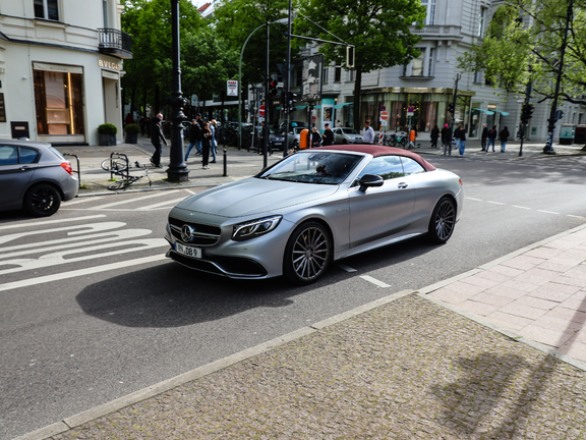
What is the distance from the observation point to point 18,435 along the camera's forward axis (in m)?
2.91

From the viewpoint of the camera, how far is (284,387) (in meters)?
3.34

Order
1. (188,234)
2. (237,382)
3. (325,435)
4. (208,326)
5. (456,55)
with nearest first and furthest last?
(325,435) → (237,382) → (208,326) → (188,234) → (456,55)

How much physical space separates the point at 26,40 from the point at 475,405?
82.7ft

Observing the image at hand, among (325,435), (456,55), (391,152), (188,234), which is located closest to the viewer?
(325,435)

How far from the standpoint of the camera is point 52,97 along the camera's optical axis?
2431 centimetres

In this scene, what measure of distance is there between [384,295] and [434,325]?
3.49 feet

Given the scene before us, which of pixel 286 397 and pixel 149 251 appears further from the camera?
pixel 149 251

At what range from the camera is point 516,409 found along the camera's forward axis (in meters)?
3.13

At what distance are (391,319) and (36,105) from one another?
24.3 metres

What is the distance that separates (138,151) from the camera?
989 inches

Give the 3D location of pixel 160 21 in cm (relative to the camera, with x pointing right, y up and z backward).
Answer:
(-1214, 1808, -4503)

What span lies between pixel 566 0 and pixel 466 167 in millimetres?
17622

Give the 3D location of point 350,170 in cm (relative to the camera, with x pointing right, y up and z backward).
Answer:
(73, 63, -635)

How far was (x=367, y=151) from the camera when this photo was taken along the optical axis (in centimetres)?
682

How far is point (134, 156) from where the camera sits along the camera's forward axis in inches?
884

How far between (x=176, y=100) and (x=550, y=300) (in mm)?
11694

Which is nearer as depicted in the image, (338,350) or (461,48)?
(338,350)

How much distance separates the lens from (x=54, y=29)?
75.9 feet

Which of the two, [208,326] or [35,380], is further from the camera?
[208,326]

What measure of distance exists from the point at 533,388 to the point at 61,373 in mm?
3357

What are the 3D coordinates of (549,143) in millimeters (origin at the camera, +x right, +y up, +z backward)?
(17420, 5210, -33925)

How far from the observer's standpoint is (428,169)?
7610 mm
